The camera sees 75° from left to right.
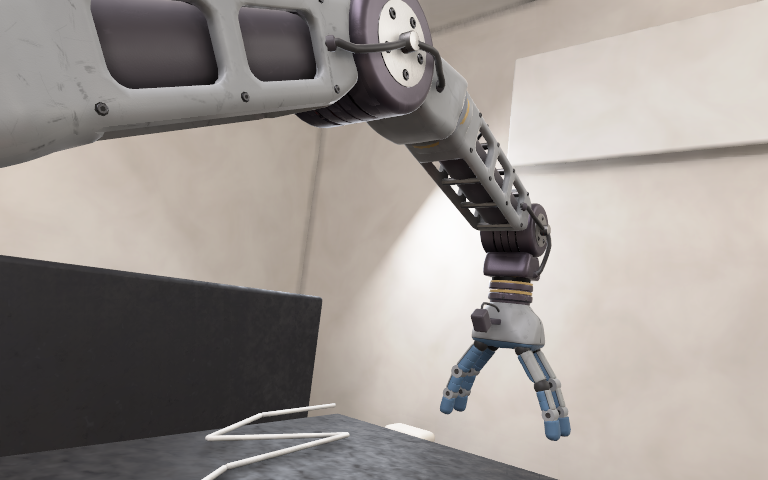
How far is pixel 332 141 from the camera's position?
3260 mm

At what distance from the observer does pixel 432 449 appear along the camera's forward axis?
1511mm

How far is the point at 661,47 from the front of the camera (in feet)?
6.60

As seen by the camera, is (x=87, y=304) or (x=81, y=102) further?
(x=87, y=304)

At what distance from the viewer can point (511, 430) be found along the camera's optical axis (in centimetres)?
219.7

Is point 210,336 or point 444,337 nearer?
point 210,336

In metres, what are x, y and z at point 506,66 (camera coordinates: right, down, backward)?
(0.629, -0.890, -2.551)

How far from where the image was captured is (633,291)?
2.00 metres

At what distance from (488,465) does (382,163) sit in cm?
191.8

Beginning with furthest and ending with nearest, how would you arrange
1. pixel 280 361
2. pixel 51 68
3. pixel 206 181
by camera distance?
pixel 206 181
pixel 280 361
pixel 51 68

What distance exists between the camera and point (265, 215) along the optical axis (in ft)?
9.78

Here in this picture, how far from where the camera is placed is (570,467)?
79.61 inches

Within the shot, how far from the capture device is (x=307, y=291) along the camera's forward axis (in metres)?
3.15

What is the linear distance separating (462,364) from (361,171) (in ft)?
8.04

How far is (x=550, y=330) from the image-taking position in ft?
7.12

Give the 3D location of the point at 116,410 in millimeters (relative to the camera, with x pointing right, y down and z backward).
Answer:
(-840, 536, -1561)

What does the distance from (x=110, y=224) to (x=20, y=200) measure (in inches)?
14.10

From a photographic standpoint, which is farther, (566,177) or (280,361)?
(566,177)

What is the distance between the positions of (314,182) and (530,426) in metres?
1.98

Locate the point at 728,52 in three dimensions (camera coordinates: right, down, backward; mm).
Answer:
(1289, -702, -1860)

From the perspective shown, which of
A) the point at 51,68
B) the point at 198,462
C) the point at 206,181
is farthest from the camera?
the point at 206,181

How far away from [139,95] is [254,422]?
1.96 m

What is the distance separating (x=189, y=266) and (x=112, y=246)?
15.68 inches
